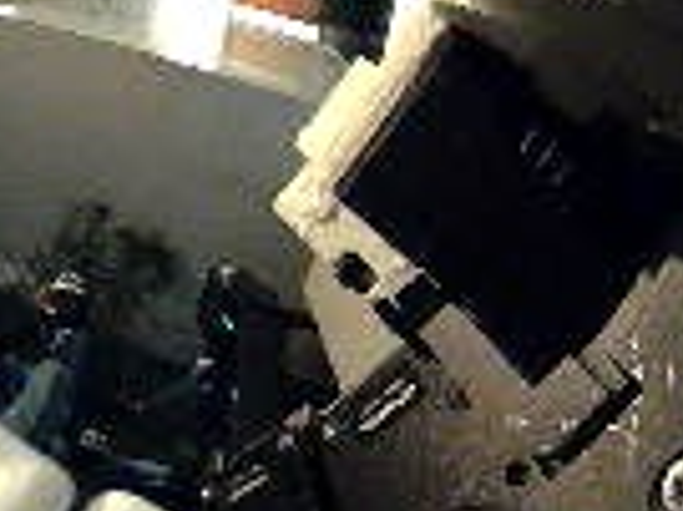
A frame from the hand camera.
Operator: Is the separation between point (37, 32) and the camera under 0.84 m? True or false?
Robot: False.
Operator: What's the depth to point (316, 290), in meters?
Robot: About 0.89 m.
Operator: How far away does point (48, 189) sit from the point where this was shot, in meters?
Robot: About 1.87 m.
Operator: Could you figure out which of point (174, 149) and point (285, 316) is farther away?
Robot: Point (174, 149).
Operator: Is point (159, 169) in front of point (108, 336), as seen from the camera? True or false?
Robot: True.
Operator: How far is it from point (48, 189) over to point (37, 32), in meters?
Robot: About 1.00 m.
